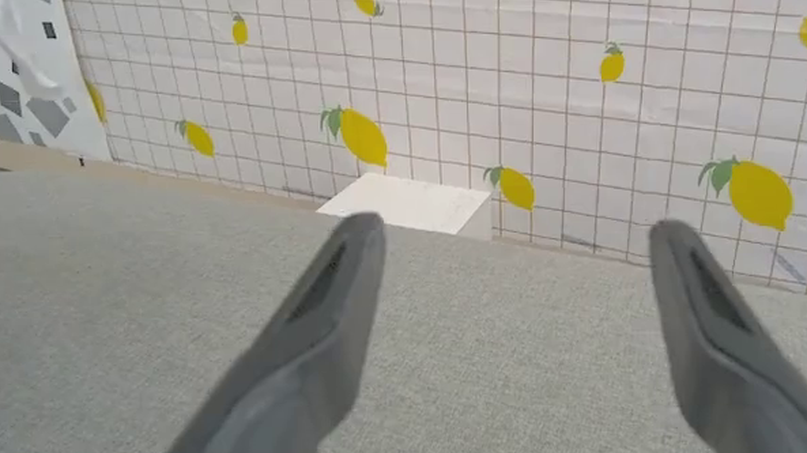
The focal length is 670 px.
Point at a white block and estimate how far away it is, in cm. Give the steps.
Pixel: (422, 206)
Edges: (341, 192), (490, 216)
Apparent size = √((490 - 341)² + (216 - 192)²) = 151 px
Actual size ≈ 22.7 cm
Distance from the camera = focal length × actual size / apparent size = 670 × 22.7 / 151 = 100.7 cm
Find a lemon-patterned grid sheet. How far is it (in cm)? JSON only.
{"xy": [550, 22], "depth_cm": 87.1}
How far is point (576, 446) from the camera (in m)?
0.282
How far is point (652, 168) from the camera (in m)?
0.898
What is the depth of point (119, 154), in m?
1.279
